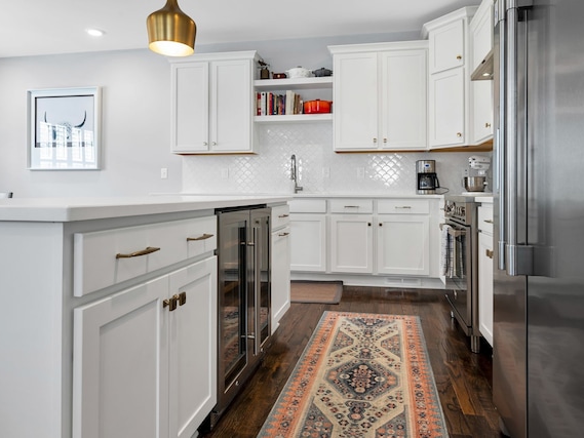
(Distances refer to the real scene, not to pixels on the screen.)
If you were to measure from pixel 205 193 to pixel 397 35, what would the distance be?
2720 millimetres

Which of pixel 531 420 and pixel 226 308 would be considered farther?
pixel 226 308

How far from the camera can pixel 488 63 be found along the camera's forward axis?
209 centimetres

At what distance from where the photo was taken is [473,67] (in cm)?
352

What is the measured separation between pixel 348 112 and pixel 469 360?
2.71 metres

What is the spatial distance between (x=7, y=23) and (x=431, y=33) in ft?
13.9

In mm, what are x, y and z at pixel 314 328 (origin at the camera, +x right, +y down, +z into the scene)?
(152, 736, 2745)

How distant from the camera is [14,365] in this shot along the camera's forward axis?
0.77 meters

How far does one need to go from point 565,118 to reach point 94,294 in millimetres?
1122

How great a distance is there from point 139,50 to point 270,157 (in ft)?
6.69

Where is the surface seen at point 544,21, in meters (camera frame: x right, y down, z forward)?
(0.66, -0.52, 1.06)

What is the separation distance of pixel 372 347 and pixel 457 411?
74 centimetres

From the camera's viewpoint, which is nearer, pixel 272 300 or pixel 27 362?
pixel 27 362

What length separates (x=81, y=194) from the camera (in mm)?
5092

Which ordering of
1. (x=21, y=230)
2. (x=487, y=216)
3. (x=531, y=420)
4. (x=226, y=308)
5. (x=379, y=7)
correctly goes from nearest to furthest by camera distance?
(x=21, y=230)
(x=531, y=420)
(x=226, y=308)
(x=487, y=216)
(x=379, y=7)

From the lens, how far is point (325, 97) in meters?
4.51

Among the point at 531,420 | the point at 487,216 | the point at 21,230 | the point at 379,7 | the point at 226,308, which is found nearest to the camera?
the point at 21,230

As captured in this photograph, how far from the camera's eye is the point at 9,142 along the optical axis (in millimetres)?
5206

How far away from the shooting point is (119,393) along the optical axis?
0.92 metres

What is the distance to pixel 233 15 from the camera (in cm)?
401

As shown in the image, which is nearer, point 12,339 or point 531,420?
point 12,339

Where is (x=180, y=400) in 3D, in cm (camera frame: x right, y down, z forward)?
(-33, 53, 121)

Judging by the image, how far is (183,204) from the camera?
1.19 metres
